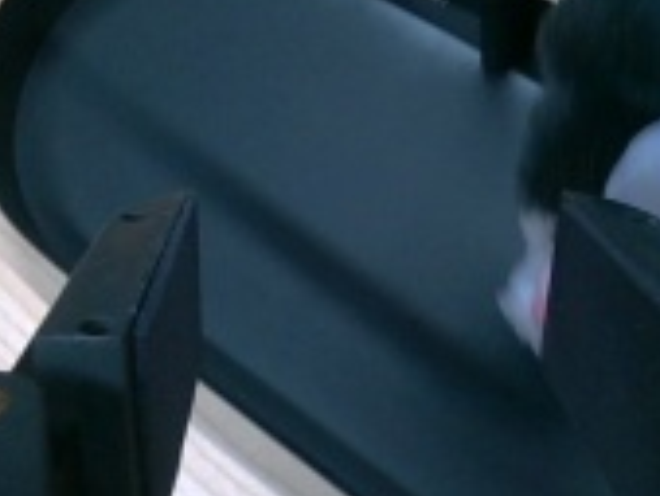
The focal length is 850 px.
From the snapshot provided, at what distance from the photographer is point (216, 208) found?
11.17 inches

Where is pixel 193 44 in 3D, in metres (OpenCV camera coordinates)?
(-0.050, -0.074, 0.305)

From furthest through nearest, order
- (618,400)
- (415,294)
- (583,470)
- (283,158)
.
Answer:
(283,158), (415,294), (583,470), (618,400)

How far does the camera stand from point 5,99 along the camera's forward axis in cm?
29.9

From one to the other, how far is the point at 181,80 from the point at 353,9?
2.60 inches

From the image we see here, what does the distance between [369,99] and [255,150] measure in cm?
4.2

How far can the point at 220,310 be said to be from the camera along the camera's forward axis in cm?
27.3

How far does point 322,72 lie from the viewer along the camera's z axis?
29.4cm

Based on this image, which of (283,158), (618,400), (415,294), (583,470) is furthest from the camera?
(283,158)

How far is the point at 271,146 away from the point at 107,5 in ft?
0.297

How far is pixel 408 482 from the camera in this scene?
0.249 meters

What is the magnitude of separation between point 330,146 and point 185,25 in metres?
0.075

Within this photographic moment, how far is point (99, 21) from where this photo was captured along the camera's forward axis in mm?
315

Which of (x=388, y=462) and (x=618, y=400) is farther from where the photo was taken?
(x=388, y=462)

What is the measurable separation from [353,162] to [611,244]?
0.193 meters

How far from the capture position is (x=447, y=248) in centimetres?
26.8

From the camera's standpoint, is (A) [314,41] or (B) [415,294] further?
(A) [314,41]

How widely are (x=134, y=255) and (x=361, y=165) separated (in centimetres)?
19.4

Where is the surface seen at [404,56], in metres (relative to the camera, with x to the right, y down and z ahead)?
(0.025, -0.066, 0.291)

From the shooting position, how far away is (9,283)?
28.8 cm

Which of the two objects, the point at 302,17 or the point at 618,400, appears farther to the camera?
the point at 302,17

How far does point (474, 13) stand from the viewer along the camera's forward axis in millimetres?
288

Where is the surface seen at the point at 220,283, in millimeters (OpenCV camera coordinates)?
(-36, 11, 276)
